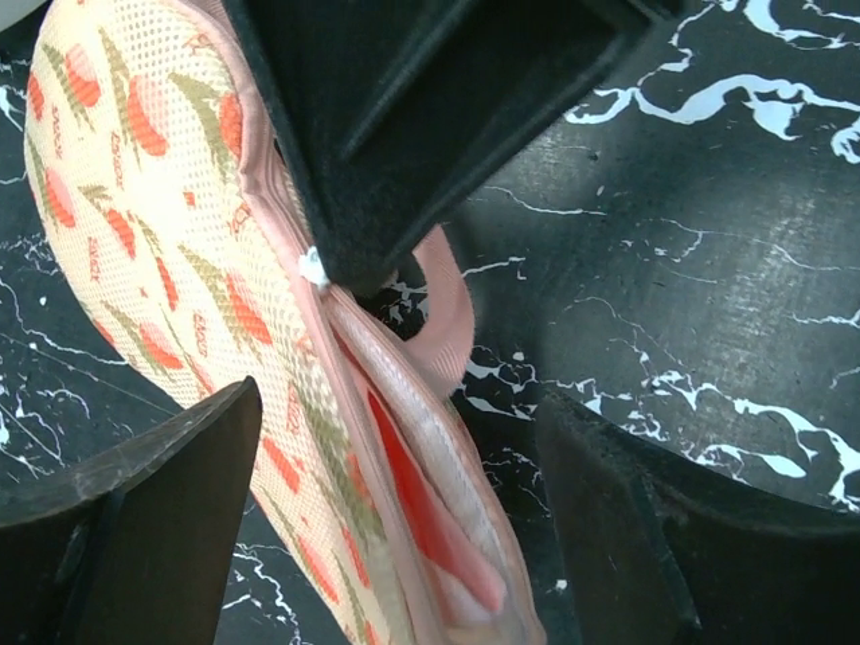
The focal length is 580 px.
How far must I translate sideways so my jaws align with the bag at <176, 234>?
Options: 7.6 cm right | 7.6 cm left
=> 7.6 cm left
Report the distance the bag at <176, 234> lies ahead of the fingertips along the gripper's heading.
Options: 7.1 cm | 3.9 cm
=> 7.1 cm
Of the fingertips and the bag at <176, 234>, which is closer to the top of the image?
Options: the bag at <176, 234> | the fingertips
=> the bag at <176, 234>
